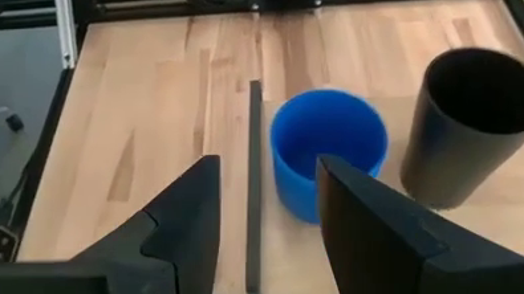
* **the black cup distance along gripper axis:** 20.4 centimetres.
* **the black cup lateral offset from jaws:** Right by 17.8 centimetres.
